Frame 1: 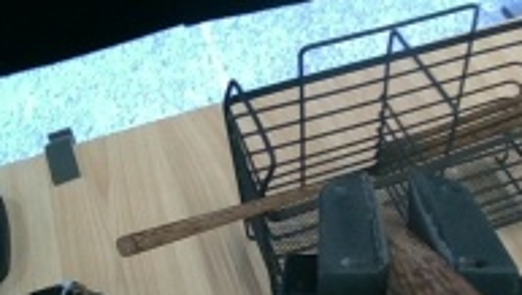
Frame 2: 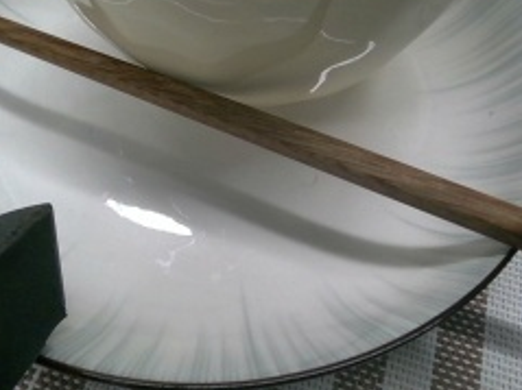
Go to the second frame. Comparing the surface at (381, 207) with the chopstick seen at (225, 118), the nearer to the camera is the chopstick seen at (225, 118).
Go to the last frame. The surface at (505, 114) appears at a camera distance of 0.13 meters.
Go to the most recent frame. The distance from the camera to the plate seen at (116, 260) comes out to 0.12 meters.
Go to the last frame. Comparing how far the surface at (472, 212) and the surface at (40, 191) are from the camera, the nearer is the surface at (472, 212).
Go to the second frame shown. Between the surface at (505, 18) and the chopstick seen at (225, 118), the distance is 0.09 meters.
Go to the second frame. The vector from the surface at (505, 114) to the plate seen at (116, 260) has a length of 0.11 meters.
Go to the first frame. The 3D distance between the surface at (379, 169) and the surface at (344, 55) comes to 1.05 meters.
